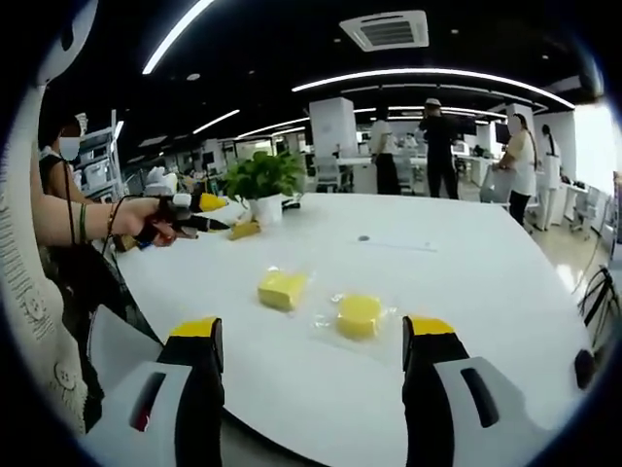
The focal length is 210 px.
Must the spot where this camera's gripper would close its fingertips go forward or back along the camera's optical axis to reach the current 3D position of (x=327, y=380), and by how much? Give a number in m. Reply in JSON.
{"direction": "forward", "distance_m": 0.118}

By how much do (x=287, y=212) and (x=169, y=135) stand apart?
5.942m

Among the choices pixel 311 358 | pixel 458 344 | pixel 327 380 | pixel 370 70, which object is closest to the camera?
pixel 458 344

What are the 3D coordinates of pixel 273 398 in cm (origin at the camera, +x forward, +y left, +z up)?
(22.1, 5.7, -24.5)

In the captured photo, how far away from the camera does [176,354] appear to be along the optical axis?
6.2 centimetres

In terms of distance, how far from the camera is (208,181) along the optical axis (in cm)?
519.1

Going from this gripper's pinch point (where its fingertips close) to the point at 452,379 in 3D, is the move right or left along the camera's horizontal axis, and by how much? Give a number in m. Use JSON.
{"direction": "right", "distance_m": 0.038}

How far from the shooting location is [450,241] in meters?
0.558

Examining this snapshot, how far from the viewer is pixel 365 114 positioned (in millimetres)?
5399

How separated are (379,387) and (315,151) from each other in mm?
5720

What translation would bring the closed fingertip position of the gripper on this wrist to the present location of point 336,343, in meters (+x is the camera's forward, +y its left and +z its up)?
(0.184, -0.029, -0.139)

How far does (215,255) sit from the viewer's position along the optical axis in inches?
26.84

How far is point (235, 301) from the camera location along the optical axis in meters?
0.443

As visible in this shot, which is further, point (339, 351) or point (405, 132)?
point (405, 132)

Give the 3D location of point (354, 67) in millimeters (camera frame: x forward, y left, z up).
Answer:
(3035, -812, 3194)

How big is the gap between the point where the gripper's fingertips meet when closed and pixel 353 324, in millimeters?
227

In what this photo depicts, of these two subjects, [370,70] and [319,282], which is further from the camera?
[370,70]

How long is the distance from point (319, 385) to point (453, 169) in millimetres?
2994

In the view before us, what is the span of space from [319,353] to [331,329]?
0.059m

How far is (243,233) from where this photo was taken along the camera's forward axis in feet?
2.647

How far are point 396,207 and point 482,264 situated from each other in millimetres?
548

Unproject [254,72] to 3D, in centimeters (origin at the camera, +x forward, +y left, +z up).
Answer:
(286.7, 109.2, 293.4)

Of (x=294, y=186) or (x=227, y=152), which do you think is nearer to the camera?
(x=294, y=186)

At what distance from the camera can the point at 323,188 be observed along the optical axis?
3778 millimetres

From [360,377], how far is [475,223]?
0.762 m

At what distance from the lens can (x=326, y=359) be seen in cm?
28.4

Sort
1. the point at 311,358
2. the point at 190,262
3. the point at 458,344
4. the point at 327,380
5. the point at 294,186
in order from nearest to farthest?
the point at 458,344
the point at 327,380
the point at 311,358
the point at 190,262
the point at 294,186
